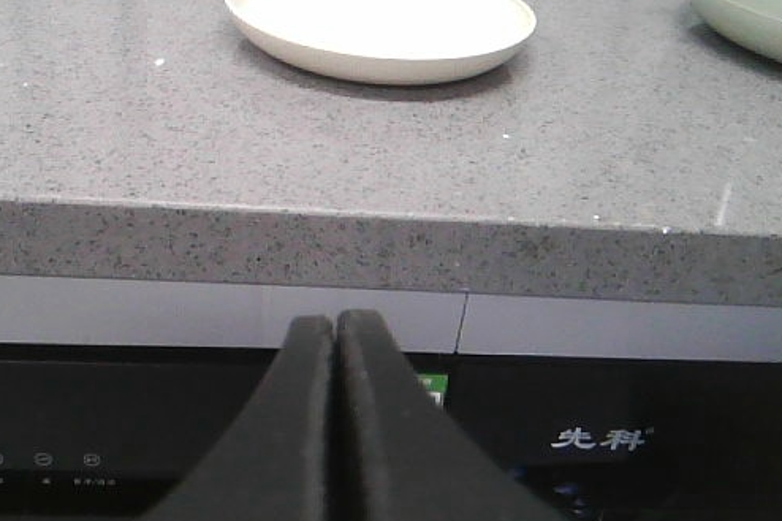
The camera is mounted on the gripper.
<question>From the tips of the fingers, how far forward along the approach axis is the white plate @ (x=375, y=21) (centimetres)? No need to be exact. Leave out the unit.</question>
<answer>43</answer>
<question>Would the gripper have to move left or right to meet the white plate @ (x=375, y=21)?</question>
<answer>right</answer>
